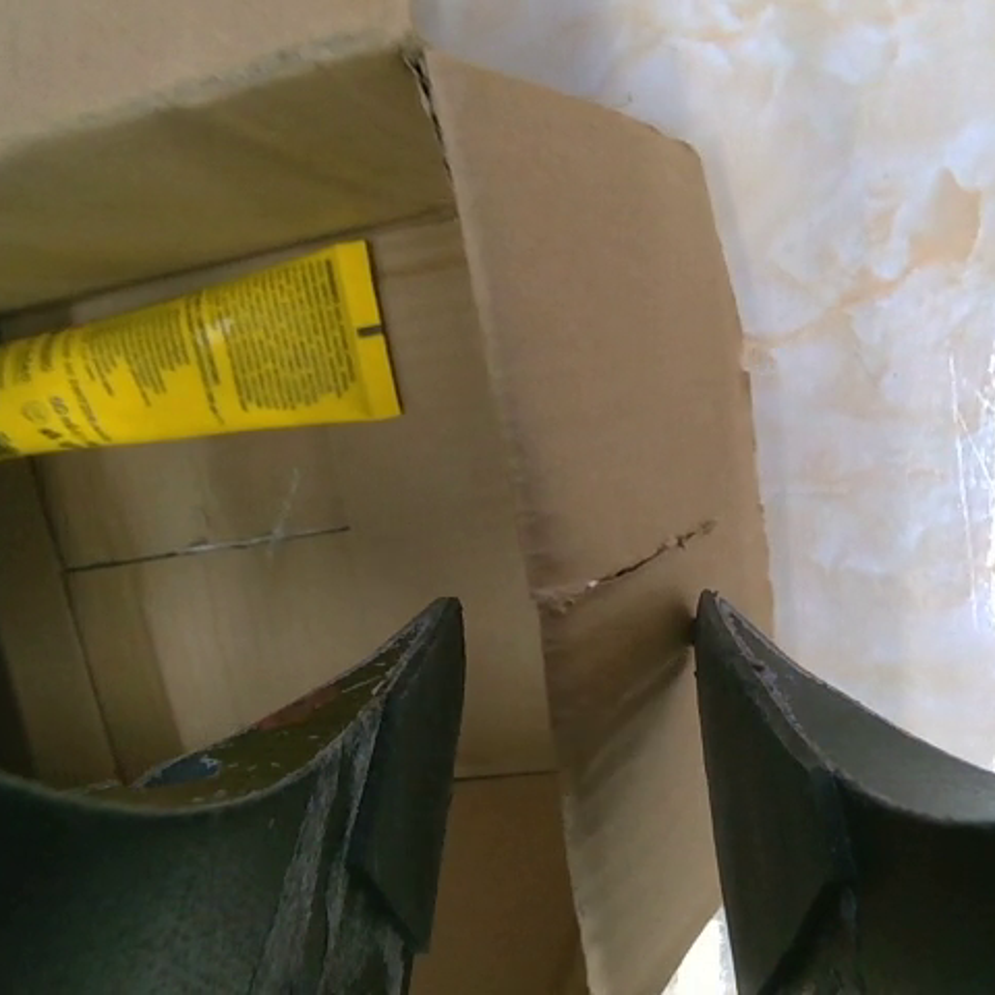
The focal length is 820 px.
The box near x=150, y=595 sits 17.0 centimetres from the gripper's fingertips.
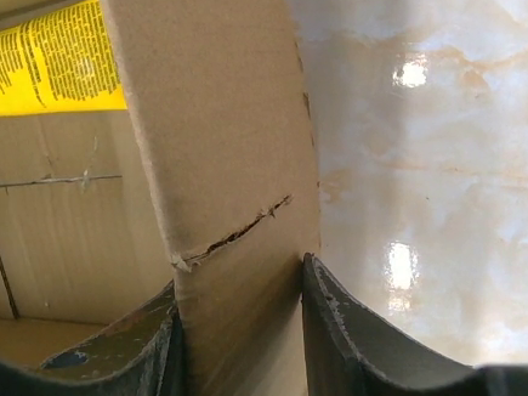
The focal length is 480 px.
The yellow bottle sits 11.2 centimetres from the gripper's fingertips.
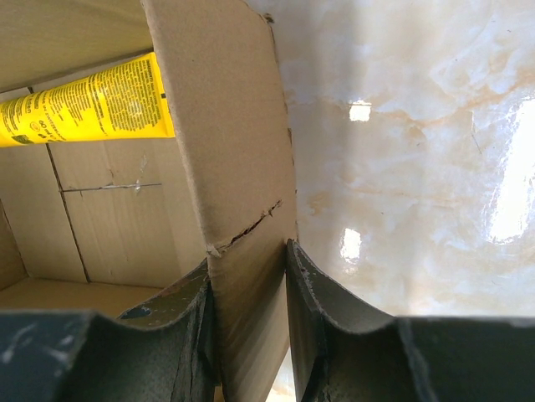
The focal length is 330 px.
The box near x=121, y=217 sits 13.2 centimetres from the gripper's fingertips.
